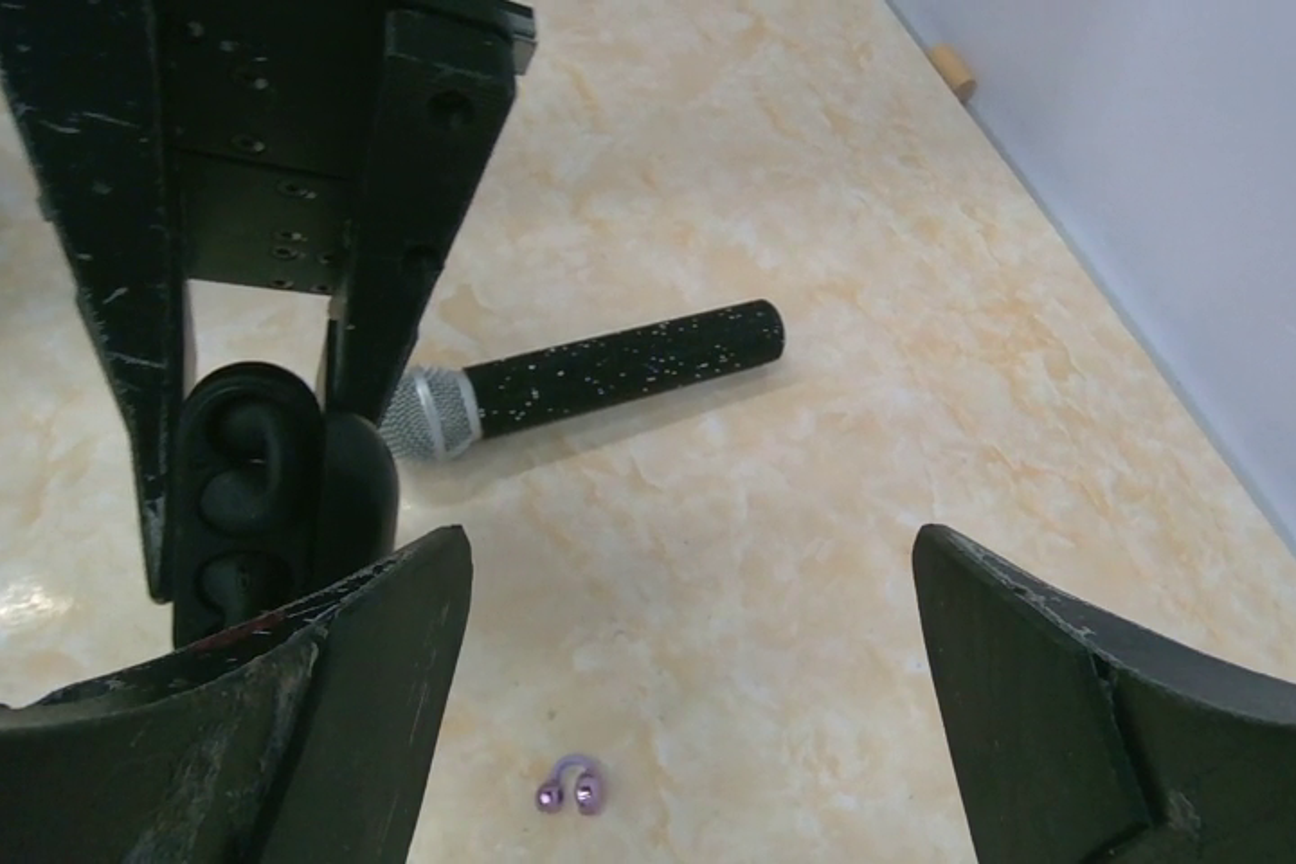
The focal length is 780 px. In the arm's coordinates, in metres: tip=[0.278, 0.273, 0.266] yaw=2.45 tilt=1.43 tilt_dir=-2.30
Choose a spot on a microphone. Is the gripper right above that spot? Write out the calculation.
Microphone: pixel (456, 405)
Where the gripper would land: (566, 760)
Offset right in the image ≈ -0.073 m
Offset up in the image ≈ 0.152 m
Image right, in the arm's axes = (cos(yaw), sin(yaw)) = (cos(2.45), sin(2.45)) = (-0.770, 0.638)
Image up, in the arm's axes = (-sin(yaw), cos(yaw)) = (-0.638, -0.770)
Move = offset right × image right + offset up × image up = -0.073 × (-0.770, 0.638) + 0.152 × (-0.638, -0.770) = (-0.041, -0.164) m
New position = tip + move = (0.278, 0.273) + (-0.041, -0.164) = (0.237, 0.109) m
Length of the move = √((-0.041)² + (-0.164)²) = 0.169 m
Lined up (within 0.02 m)? 0.169 ≥ 0.02, so no
